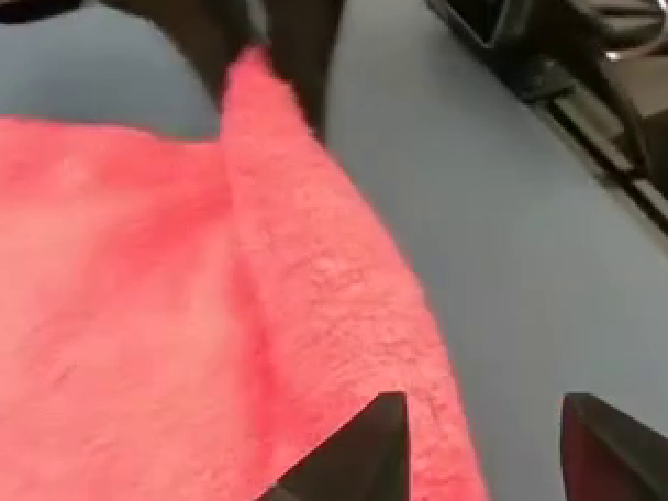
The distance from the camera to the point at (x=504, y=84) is 11.1 inches.
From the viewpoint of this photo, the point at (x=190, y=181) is 9.4 inches away.
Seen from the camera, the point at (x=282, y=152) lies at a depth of 7.9 inches.
